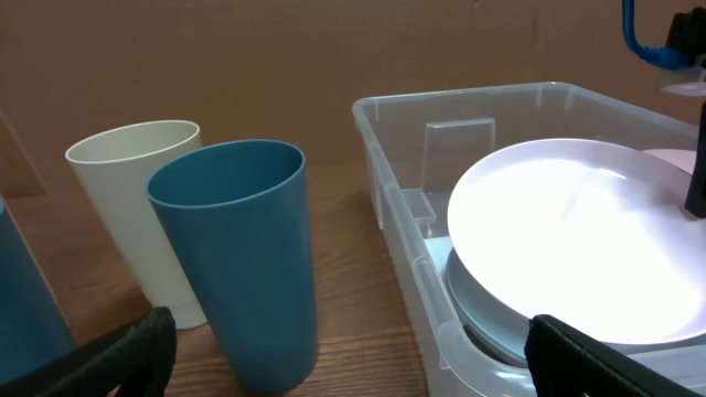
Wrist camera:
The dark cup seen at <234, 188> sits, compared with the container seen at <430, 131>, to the left in the photo.
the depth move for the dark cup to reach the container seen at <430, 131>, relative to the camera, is farther
